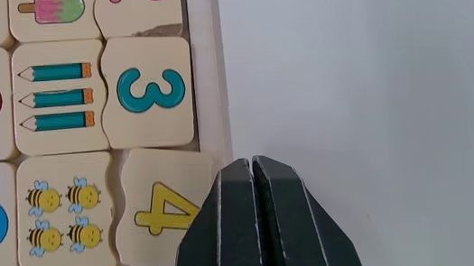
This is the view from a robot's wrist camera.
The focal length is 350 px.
> How wide does the tile at x=145, y=68 measure?
2.6 cm.
> What's the range from the camera to the tile at x=145, y=68?
11.1 cm.
